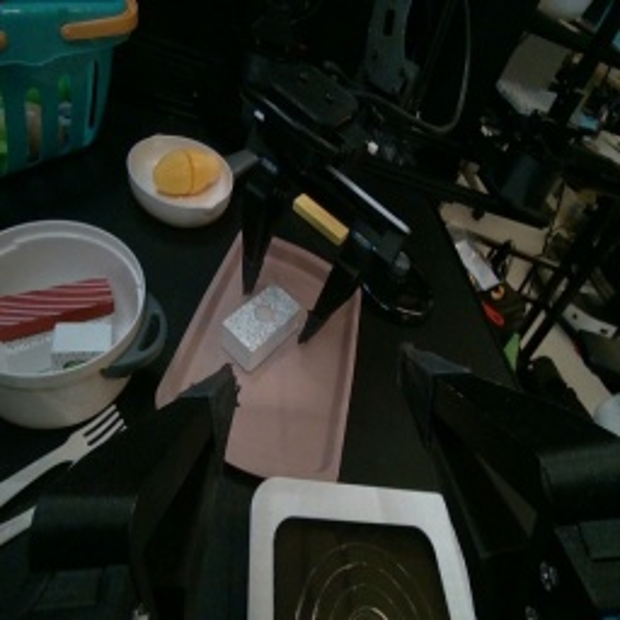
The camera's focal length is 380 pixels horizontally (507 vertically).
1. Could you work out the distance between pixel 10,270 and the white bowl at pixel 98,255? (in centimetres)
around 6.2 centimeters
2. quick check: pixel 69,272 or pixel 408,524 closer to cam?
pixel 408,524
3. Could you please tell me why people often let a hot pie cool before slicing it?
Cooling lets the filling set, so the slices hold together better and are less likely to burn anyone's mouth.
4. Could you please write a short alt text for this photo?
Black robot grippers reach toward a small silvery block on a pink tray, surrounded by toy kitchen items.
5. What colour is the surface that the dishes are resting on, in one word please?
Black
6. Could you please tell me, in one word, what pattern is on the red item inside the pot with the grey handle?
Stripes
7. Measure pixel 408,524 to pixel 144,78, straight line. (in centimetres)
around 61.2 centimeters
